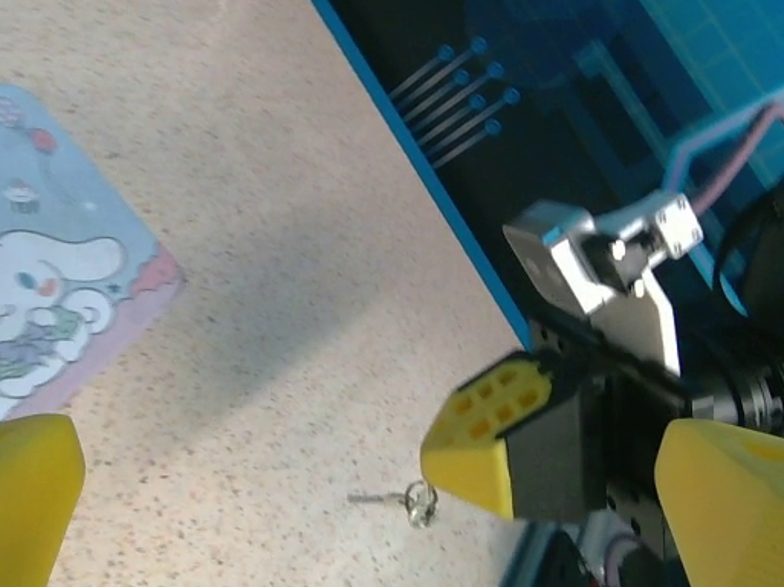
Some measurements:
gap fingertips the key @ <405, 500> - 15.1in
